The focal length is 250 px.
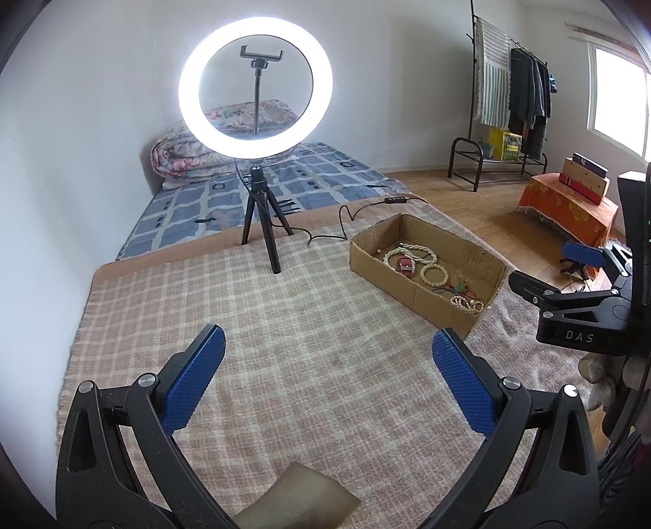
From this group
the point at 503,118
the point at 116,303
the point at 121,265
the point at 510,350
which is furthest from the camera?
the point at 503,118

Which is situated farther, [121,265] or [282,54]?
[121,265]

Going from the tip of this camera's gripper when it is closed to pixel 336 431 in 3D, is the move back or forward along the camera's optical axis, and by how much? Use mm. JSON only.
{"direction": "forward", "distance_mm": 109}

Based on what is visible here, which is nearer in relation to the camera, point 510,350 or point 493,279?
point 510,350

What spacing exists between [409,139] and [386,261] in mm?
1788

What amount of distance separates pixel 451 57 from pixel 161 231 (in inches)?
95.91

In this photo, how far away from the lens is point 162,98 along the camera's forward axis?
1058 mm

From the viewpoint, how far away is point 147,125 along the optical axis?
2.928 ft

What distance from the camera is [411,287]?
0.358m

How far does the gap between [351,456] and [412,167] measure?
7.150 feet

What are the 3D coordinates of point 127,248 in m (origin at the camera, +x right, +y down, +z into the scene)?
(-0.629, -0.028, 0.613)

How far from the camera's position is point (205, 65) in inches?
10.87

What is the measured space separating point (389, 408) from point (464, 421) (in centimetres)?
10.2

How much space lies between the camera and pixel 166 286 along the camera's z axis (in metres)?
0.443

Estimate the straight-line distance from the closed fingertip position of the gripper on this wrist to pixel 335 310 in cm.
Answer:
27.2

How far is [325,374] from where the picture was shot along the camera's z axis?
30.4 cm

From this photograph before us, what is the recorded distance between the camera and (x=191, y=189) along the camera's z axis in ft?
3.188

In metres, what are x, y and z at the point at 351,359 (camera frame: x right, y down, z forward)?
(0.034, 0.140, 0.323)

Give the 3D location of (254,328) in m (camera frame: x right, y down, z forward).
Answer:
(-0.111, 0.111, 0.368)

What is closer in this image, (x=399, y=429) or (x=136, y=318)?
(x=399, y=429)

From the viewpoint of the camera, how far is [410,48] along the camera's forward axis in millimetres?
1355

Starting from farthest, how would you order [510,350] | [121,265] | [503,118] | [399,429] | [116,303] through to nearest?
[503,118] > [121,265] > [116,303] > [510,350] > [399,429]

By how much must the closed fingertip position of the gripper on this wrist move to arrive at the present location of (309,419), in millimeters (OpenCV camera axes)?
(-21, 158, 123)

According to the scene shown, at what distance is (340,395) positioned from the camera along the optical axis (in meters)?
0.279

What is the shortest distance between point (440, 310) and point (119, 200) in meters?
0.977

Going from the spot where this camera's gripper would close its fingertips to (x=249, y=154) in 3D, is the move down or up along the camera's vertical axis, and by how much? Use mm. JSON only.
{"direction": "up", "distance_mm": 213}

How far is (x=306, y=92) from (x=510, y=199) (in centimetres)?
175.4
